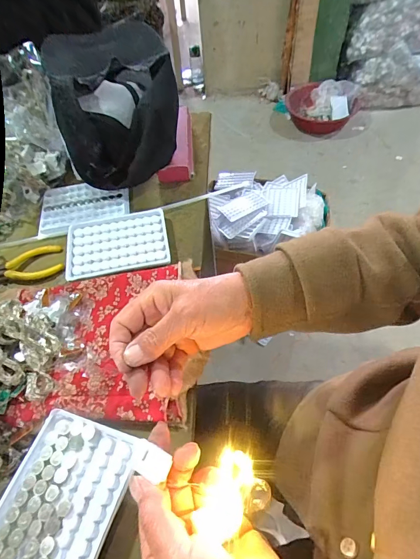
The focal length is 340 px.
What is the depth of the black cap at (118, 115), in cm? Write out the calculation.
Endpoints: (116, 22), (116, 190)
Actual size ≈ 25.3 cm
Apparent size = 190 − 22 = 168 px
Distance = focal length × actual size / apparent size = 340 × 25.3 / 168 = 51.2 cm
